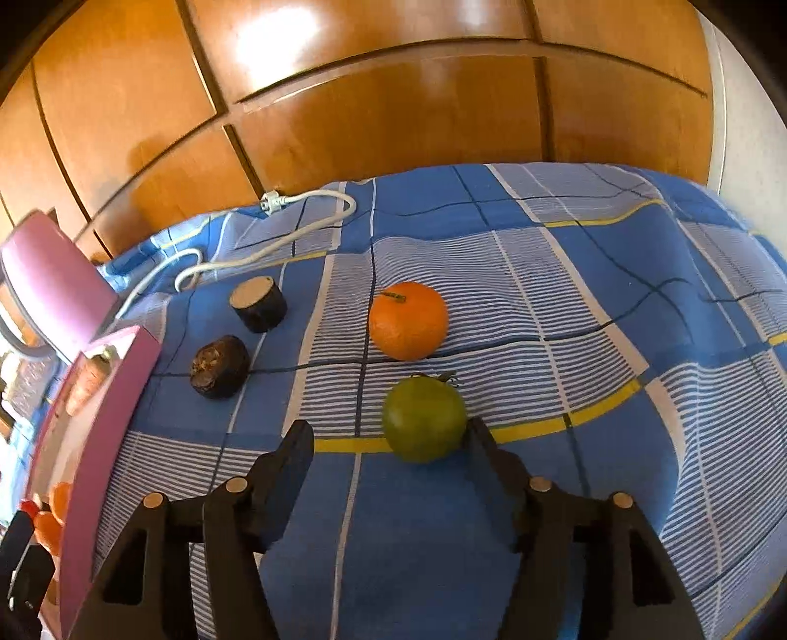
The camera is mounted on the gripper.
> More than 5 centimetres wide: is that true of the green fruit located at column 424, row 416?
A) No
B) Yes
A) No
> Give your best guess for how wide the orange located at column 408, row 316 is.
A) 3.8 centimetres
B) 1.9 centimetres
A) 3.8 centimetres
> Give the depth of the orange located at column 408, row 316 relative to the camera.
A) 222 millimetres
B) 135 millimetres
B) 135 millimetres
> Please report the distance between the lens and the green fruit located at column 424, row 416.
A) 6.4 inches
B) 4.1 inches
B) 4.1 inches
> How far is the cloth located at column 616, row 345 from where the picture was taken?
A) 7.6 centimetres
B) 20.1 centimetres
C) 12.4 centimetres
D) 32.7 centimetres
C) 12.4 centimetres
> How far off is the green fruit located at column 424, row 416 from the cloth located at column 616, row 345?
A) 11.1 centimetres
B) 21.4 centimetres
A) 11.1 centimetres
